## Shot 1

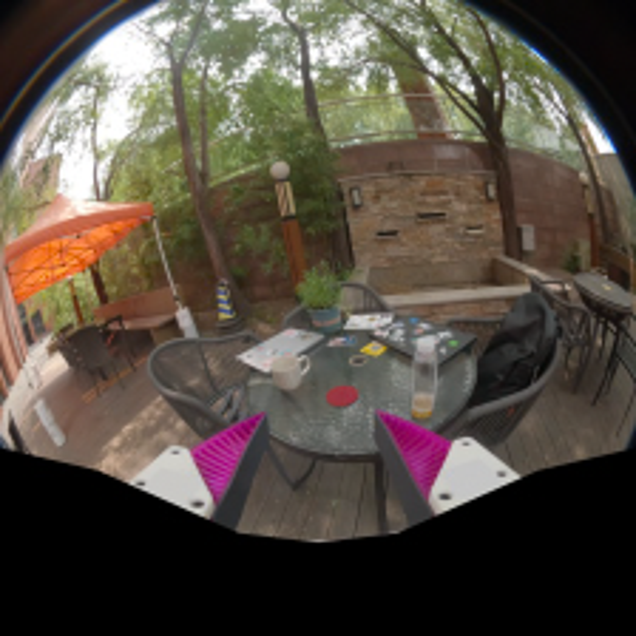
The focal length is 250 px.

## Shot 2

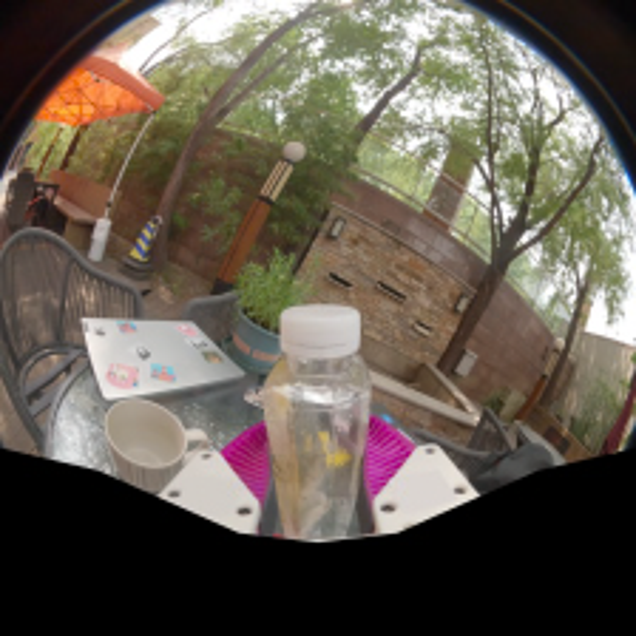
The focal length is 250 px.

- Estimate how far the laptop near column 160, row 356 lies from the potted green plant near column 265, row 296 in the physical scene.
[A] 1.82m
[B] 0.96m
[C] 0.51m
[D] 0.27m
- [D] 0.27m
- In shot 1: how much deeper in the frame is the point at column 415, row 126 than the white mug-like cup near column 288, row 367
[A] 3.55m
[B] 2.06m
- [B] 2.06m
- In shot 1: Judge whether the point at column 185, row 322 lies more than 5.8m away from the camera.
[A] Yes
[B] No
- [B] No
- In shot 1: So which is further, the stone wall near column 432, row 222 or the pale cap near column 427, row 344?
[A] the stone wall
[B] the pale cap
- [A] the stone wall
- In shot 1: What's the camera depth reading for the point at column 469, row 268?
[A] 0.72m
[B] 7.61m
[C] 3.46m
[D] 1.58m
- [C] 3.46m
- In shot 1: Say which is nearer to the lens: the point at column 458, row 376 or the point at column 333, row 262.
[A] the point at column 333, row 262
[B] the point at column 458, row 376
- [B] the point at column 458, row 376
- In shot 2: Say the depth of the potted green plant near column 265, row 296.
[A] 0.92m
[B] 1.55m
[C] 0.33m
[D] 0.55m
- [D] 0.55m
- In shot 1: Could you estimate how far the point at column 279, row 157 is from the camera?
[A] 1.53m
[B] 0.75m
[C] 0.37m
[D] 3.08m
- [D] 3.08m
